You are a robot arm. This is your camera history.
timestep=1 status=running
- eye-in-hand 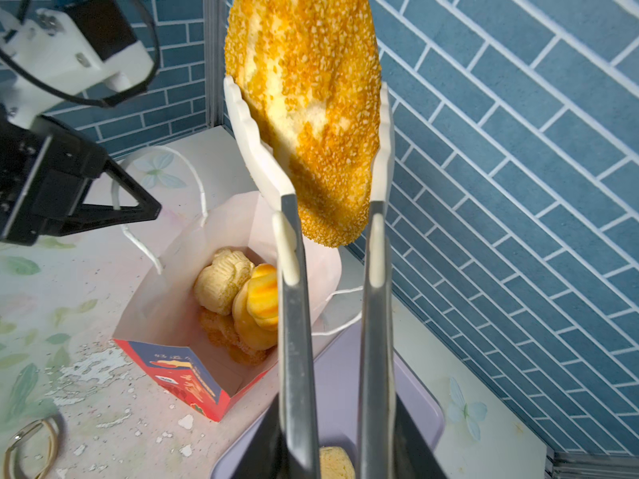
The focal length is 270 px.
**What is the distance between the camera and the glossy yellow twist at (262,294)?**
Looks like 36.6 centimetres.

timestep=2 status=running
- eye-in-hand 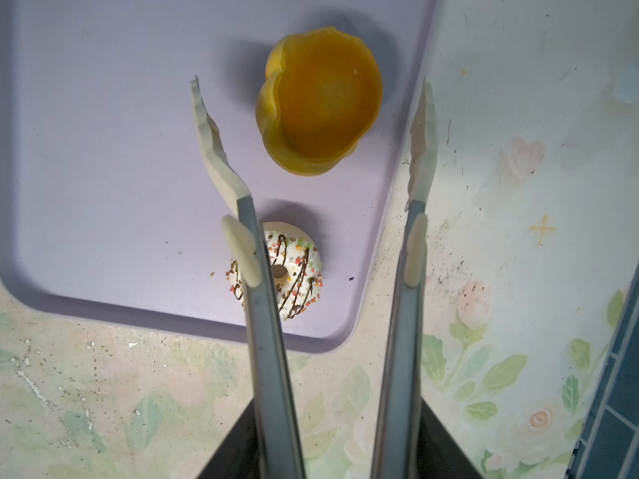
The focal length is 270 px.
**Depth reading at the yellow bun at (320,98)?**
That's 16.4 centimetres.

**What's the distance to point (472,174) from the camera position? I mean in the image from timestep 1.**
Roughly 43.9 centimetres from the viewpoint.

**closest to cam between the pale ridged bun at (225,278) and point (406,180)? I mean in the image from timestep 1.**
The pale ridged bun at (225,278), I think.

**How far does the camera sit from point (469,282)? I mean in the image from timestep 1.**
Estimated at 53.8 centimetres.

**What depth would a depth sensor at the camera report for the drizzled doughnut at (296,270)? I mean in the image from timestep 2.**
I'd estimate 19.5 centimetres.

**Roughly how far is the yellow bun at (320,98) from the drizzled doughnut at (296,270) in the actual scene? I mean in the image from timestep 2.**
I'd say 10.6 centimetres.

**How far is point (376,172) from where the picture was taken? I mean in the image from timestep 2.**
Its depth is about 21.9 centimetres.

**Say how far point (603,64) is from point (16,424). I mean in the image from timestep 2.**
Roughly 57.4 centimetres.

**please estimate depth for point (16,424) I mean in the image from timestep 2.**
It's about 23.8 centimetres away.

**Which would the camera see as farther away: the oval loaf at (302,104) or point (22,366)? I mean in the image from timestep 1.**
The farther one is point (22,366).

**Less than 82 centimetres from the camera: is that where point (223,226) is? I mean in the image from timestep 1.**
yep

